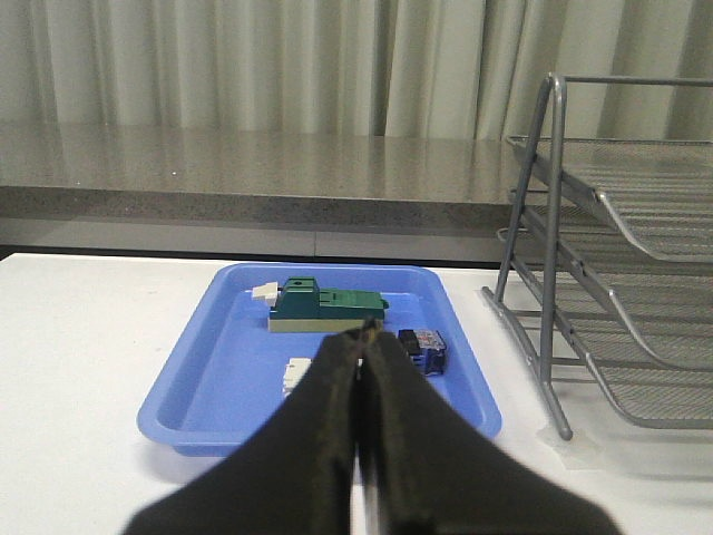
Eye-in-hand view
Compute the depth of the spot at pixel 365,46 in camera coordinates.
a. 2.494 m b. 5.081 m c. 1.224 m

c.

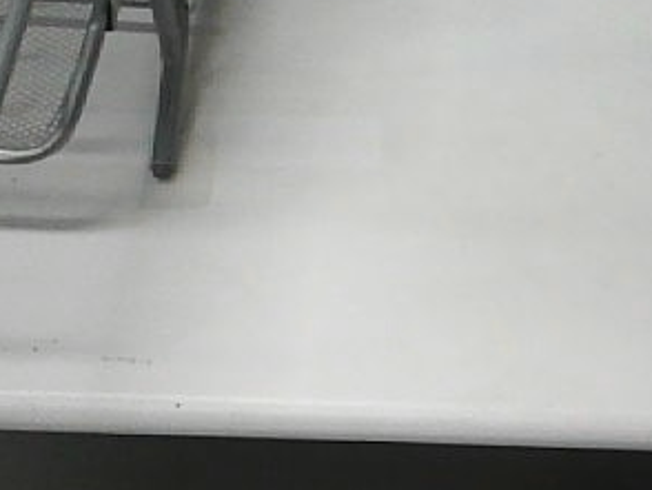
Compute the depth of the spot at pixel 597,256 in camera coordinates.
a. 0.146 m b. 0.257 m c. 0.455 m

c.

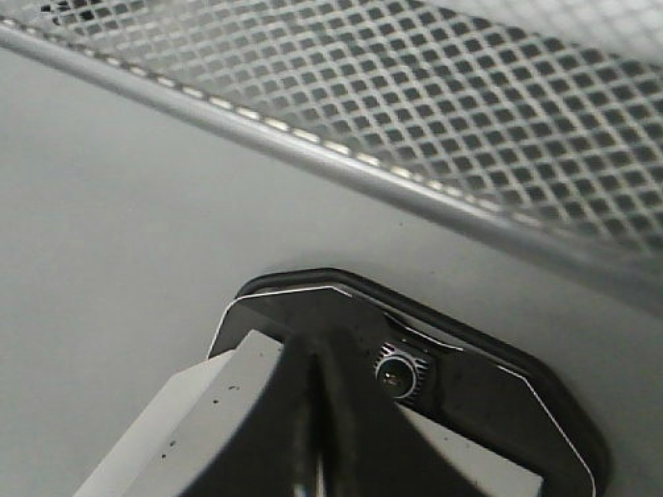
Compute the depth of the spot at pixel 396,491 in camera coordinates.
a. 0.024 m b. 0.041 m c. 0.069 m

c.

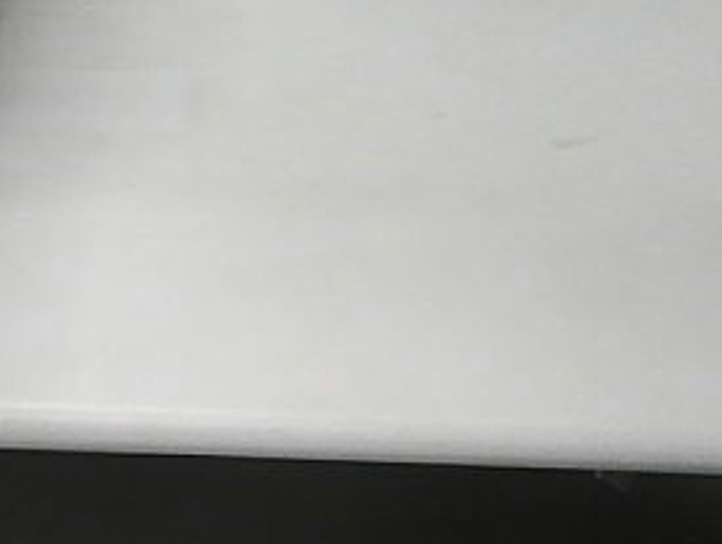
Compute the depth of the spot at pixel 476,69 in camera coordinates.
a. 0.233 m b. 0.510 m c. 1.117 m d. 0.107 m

b.

